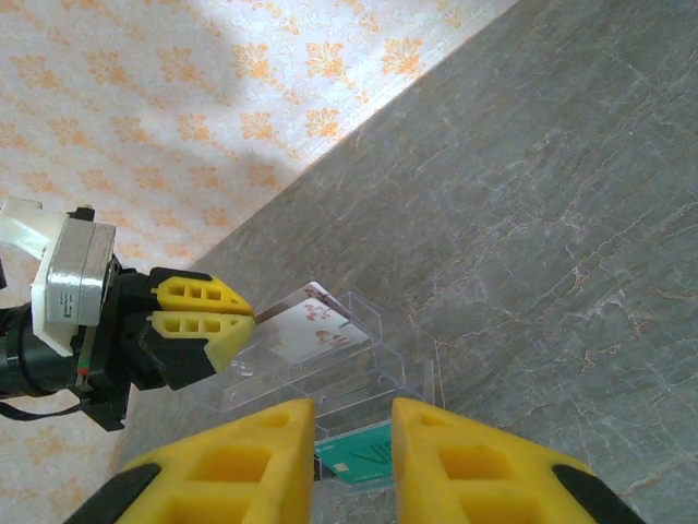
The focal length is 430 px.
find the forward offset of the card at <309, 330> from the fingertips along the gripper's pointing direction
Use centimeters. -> It's 17.8 centimeters.
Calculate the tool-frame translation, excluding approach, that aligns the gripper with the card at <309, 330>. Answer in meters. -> You'd move 0.031 meters to the left and 0.103 meters down.
